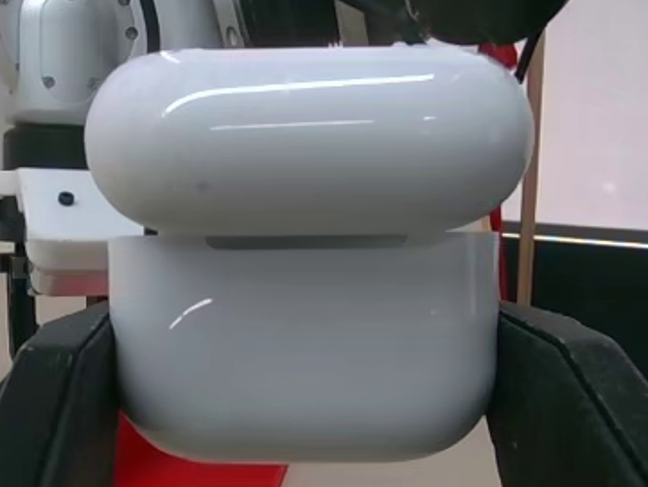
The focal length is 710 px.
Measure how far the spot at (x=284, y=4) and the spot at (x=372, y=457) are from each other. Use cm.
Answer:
24.7 cm
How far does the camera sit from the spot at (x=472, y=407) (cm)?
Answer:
8.9 cm
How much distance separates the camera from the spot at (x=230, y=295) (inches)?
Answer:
3.4 in
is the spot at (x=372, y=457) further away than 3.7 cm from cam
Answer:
yes
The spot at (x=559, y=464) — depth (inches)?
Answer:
3.0 in
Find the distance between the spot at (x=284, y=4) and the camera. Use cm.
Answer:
30.0 cm
